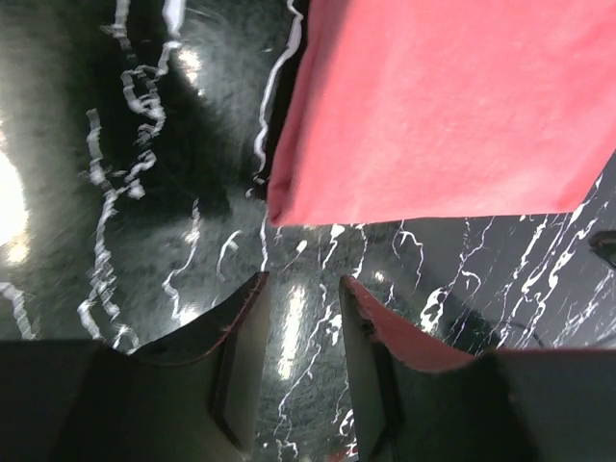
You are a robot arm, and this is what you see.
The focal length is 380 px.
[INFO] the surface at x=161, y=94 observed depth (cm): 12.8
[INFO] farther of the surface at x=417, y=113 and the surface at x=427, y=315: surface at x=427, y=315
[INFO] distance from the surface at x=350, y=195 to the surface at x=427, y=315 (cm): 16.3
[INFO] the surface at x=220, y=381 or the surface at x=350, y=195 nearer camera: surface at x=220, y=381
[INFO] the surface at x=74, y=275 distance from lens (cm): 14.6
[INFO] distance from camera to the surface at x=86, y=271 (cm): 14.7
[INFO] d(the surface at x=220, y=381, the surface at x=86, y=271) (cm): 10.3
